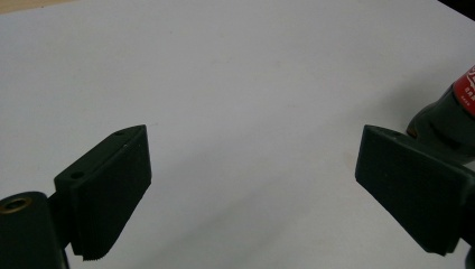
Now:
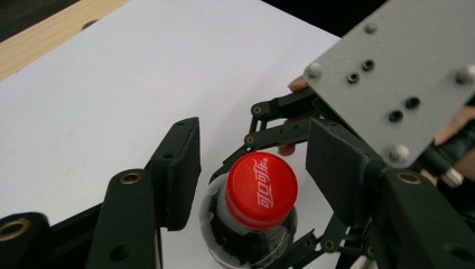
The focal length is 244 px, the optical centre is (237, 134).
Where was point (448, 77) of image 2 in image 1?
moved
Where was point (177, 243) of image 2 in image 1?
[310, 161]
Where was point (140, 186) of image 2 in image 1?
on the gripper
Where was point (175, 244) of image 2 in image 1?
[307, 161]
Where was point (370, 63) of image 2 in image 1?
moved
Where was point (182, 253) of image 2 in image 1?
[313, 172]
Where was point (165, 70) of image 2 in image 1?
[315, 14]
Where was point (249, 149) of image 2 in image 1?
moved
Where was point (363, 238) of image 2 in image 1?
moved
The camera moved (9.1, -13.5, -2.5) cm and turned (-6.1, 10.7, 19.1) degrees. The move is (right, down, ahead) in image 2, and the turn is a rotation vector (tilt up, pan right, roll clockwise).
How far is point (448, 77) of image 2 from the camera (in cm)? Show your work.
In image 1: it moved, so can't triangulate
Depth: about 9.6 cm
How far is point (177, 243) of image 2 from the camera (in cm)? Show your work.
In image 1: (310, 161)
Lens distortion: small
Corrected for the turn = (310, 161) rotated by (6.1, -10.7, -19.1) degrees = (263, 118)
Shift in y = 118 - 243 = -125 px
Pixels from centre = 118 - 134 = -16 px
Depth = (focal length * move down - pixels from centre * move ahead) / shift = (244 * (-13.5) - (-16) * (-2.5)) / (-125) = (-3294 - 40) / (-125) = -3334 / (-125) = 26.7 cm
